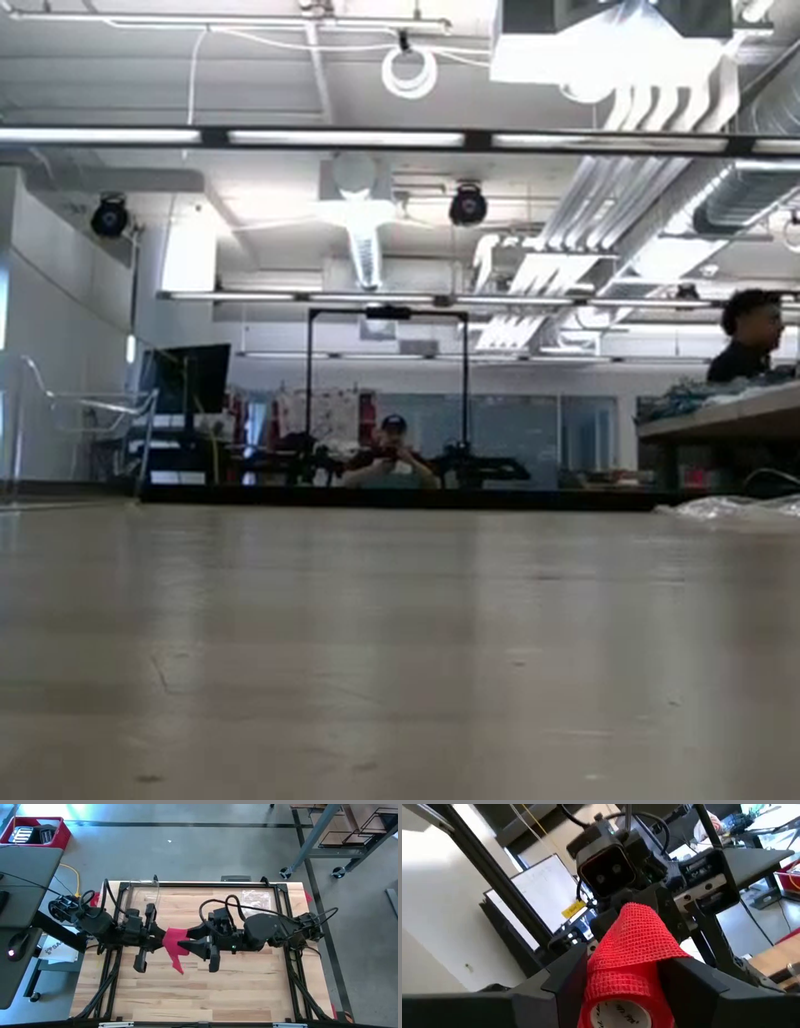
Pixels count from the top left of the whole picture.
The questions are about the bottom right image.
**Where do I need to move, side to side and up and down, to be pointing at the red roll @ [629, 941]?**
0.2 cm right, 0.9 cm up

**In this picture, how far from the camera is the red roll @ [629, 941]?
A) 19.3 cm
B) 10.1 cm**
B)

